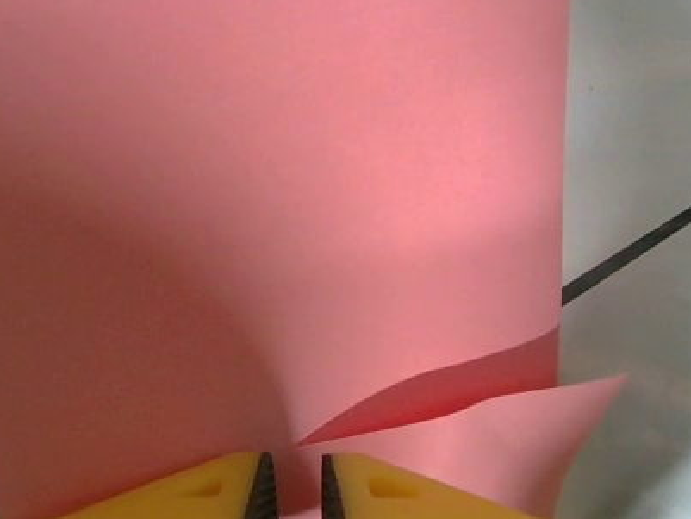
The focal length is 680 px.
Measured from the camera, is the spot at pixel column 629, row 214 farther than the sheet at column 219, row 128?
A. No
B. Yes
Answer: B
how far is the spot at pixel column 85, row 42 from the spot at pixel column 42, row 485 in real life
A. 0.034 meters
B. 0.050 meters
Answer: B
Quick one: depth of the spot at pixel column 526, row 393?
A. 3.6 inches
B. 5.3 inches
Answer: B
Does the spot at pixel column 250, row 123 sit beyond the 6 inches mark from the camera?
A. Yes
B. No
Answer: B
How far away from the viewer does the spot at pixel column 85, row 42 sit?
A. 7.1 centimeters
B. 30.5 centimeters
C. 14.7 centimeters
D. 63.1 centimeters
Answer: A
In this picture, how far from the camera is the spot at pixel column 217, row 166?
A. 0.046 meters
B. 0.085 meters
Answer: B
